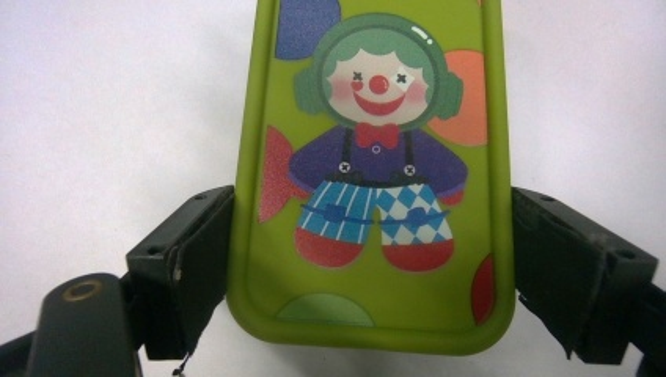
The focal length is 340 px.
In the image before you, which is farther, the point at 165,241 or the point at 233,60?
the point at 233,60

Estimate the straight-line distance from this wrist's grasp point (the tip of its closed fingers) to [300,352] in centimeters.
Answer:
5.7

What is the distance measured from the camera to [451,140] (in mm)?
88

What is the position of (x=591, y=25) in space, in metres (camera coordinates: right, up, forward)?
(0.136, 0.085, 0.178)

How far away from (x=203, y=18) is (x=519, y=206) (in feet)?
0.560

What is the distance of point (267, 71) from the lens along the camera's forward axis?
0.093 m

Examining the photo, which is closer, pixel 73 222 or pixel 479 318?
pixel 479 318

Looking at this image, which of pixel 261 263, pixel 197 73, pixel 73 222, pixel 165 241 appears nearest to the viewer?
pixel 165 241

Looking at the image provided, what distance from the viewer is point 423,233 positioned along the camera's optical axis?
84 millimetres

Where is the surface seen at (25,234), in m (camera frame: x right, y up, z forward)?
(-0.123, -0.019, 0.136)

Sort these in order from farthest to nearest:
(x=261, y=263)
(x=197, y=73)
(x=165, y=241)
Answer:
(x=197, y=73), (x=261, y=263), (x=165, y=241)

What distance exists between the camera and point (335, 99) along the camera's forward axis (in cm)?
9.1

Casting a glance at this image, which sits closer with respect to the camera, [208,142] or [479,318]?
[479,318]

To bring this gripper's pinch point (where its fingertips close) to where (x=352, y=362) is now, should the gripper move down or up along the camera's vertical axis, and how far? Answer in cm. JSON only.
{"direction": "down", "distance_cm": 5.5}

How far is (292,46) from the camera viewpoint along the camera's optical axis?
0.309ft

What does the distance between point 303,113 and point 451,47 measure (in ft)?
0.146

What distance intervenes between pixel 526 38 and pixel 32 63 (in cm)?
24.5

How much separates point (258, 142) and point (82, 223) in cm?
9.9

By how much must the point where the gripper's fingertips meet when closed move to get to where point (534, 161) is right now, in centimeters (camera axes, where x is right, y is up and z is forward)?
(8.2, 2.0, 3.9)

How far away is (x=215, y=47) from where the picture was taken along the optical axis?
6.60 inches

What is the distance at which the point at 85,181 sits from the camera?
144 millimetres

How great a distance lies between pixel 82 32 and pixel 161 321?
0.576 feet

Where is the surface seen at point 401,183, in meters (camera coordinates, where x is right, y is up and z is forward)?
(0.017, 0.001, 0.086)

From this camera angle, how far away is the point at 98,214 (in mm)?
139

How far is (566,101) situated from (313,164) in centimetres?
14.3

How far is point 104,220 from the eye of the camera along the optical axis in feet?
0.454

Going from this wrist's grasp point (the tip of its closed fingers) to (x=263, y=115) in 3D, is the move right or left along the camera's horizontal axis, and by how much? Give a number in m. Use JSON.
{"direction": "left", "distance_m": 0.027}
